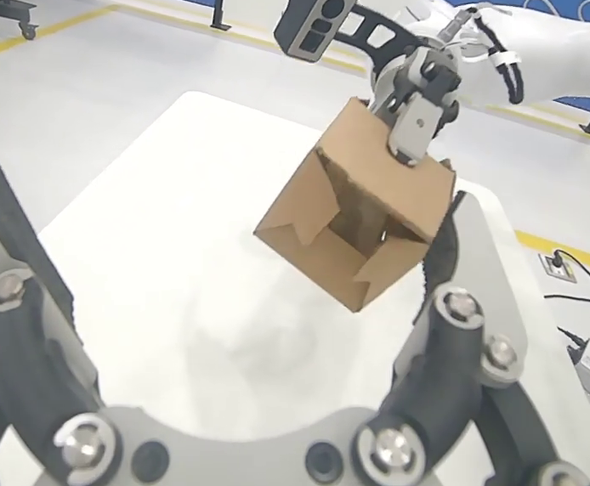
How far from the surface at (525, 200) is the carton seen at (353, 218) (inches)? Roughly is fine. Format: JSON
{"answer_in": 85}
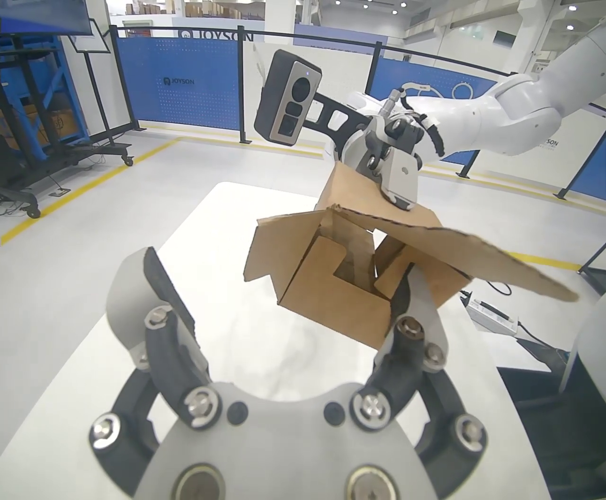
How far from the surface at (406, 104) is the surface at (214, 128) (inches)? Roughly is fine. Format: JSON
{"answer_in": 128}
